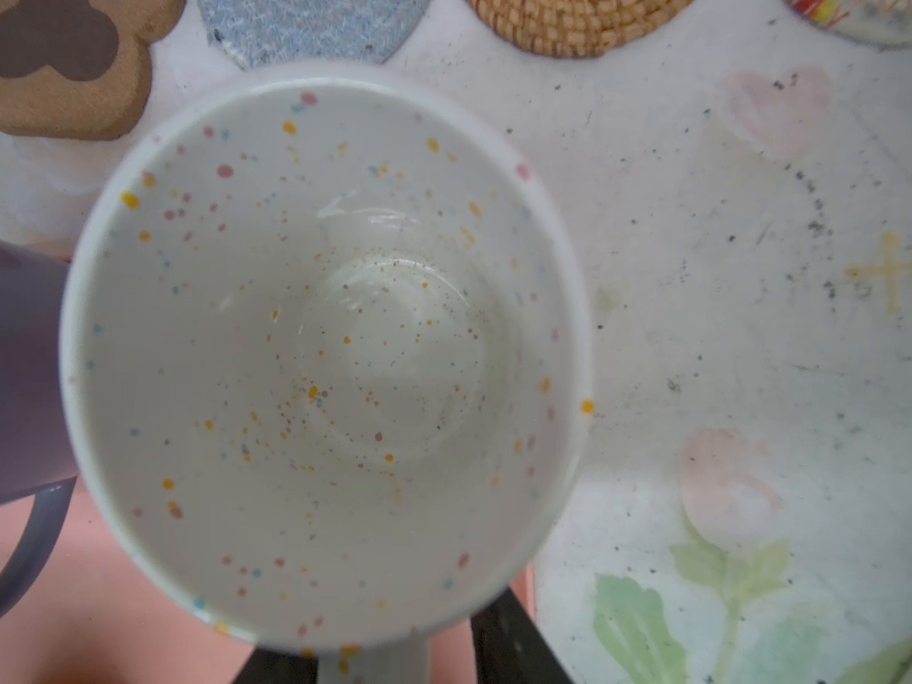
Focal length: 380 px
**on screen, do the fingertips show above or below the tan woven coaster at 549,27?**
In the photo, the fingertips are below the tan woven coaster at 549,27.

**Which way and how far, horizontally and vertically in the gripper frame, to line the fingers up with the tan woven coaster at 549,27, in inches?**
Move 2.1 inches right and 5.0 inches up.

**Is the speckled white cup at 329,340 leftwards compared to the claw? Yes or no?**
yes

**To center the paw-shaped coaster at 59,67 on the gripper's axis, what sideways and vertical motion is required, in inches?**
Shift 5.9 inches left and 4.7 inches up.

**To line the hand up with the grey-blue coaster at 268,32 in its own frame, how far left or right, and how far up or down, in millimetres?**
It's 55 millimetres left and 129 millimetres up in the gripper's frame.

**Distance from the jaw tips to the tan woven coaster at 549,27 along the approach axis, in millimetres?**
117 millimetres more.

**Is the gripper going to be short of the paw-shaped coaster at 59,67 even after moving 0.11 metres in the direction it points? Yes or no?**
yes

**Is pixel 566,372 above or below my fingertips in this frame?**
In the frame, pixel 566,372 is above the fingertips.

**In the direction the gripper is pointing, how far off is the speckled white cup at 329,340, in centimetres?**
I'd say 6.6 centimetres.

